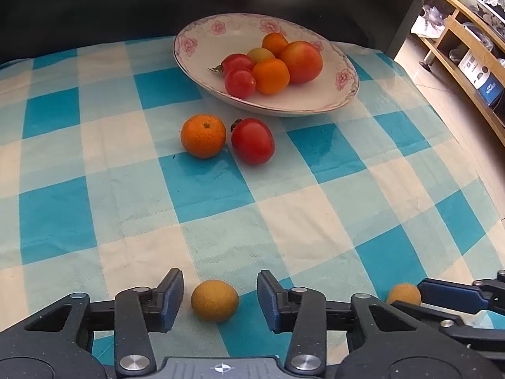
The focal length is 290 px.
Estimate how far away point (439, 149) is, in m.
0.255
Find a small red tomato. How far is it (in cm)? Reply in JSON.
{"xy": [252, 137], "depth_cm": 20.1}
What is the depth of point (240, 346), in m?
0.157
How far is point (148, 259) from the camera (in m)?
0.174
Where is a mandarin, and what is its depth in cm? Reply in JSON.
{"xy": [204, 133], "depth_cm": 19.9}
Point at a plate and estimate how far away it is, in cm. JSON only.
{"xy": [200, 47], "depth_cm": 26.7}
